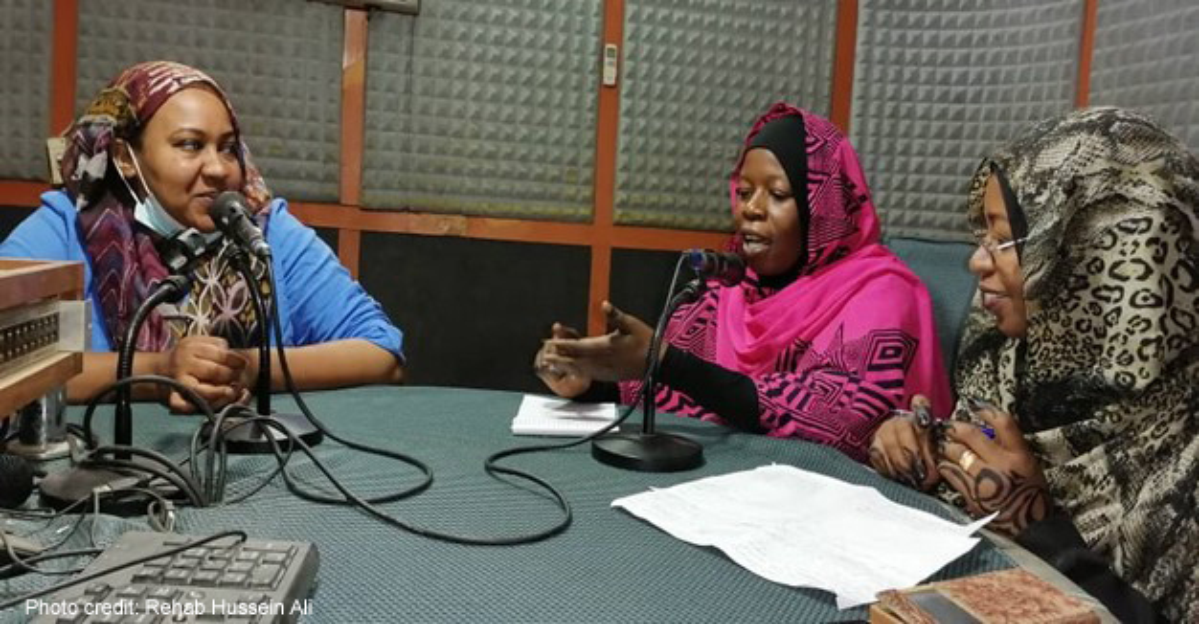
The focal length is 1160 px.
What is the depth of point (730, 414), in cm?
198.7
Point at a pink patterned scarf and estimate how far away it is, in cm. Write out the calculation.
Pixel: (820, 318)
Edge pixels: (805, 437), (839, 134)
Span in pixels = √((839 - 805)² + (437 - 134)²) = 305 px
Physical span ≈ 61.3 cm
Depth = focal length × physical span / span in pixels = 1160 × 61.3 / 305 = 233.1 cm
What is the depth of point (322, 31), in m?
3.009
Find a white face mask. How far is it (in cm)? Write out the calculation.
Pixel: (152, 207)
Edge pixels: (129, 150), (169, 236)
Span in pixels = √((169 - 129)² + (236 - 150)²) = 95 px
Physical span ≈ 18.2 cm
Depth = focal length × physical span / span in pixels = 1160 × 18.2 / 95 = 222.2 cm
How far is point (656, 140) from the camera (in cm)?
326.8
